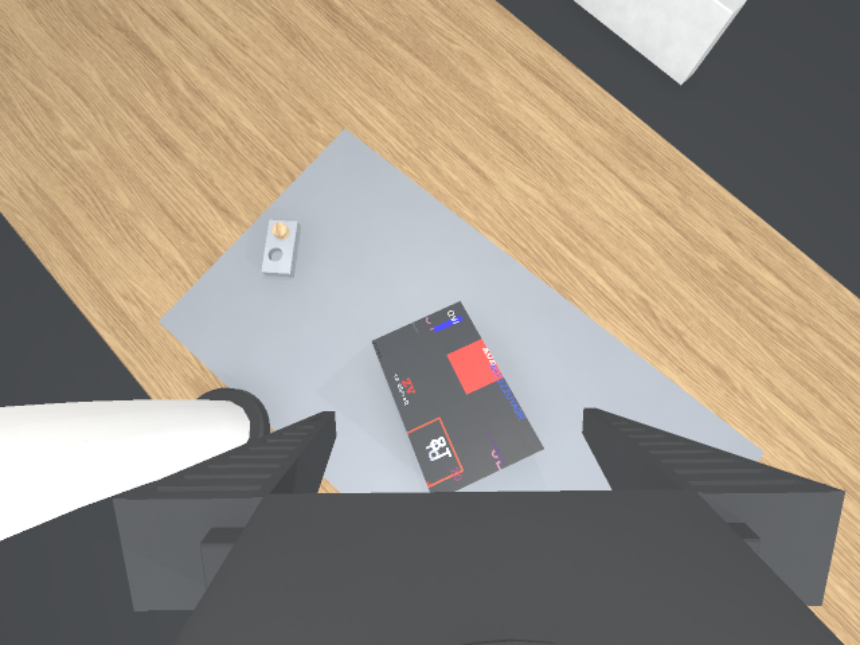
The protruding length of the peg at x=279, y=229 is 11 mm.
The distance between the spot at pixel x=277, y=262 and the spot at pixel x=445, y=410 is 254 mm.
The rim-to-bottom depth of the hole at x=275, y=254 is 9 mm.
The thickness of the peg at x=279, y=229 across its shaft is 17 mm.
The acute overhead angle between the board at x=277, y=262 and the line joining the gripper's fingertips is 85°.
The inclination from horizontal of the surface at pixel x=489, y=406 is 23°.
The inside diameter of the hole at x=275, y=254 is 17 mm.
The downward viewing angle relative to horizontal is 78°.
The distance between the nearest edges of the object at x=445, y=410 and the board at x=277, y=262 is 119 mm.
